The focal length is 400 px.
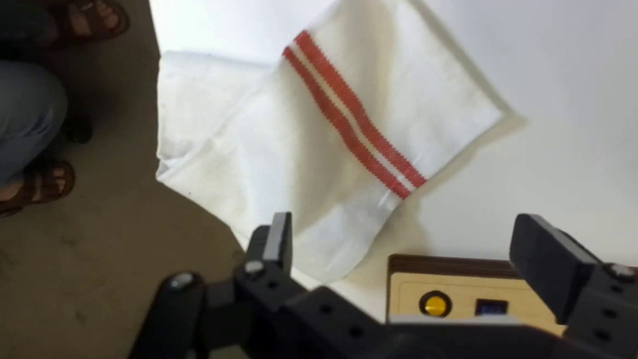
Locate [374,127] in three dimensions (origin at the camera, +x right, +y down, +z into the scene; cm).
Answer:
(4.1, -3.9, 29.8)

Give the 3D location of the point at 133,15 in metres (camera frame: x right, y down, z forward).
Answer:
(-0.490, -0.434, 1.080)

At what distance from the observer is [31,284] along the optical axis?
54.50 inches

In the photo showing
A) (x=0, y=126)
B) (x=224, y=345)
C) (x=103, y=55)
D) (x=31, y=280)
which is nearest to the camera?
(x=224, y=345)

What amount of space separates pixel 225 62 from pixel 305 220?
13.6 centimetres

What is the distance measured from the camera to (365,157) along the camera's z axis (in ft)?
1.001

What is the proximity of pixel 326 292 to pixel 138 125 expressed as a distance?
120.6 cm

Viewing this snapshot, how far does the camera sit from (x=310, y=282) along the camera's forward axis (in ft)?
1.134

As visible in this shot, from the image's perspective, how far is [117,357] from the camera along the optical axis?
141.4 cm

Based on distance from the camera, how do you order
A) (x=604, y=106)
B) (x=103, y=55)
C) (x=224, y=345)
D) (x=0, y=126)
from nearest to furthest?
(x=224, y=345), (x=604, y=106), (x=0, y=126), (x=103, y=55)

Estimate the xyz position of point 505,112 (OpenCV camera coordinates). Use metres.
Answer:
(0.130, -0.047, 0.279)

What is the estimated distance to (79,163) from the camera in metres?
1.231

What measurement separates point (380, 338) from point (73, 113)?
1.339 meters

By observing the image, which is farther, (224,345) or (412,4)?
(412,4)

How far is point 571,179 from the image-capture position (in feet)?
0.932

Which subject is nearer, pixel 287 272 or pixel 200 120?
pixel 287 272

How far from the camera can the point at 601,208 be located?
0.286 metres

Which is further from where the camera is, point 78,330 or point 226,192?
point 78,330

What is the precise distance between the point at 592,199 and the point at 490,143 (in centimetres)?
8.3

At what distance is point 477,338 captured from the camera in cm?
9.1

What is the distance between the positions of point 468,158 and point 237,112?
0.177 m

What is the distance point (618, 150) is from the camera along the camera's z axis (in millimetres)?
273

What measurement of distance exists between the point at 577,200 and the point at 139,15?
1125mm
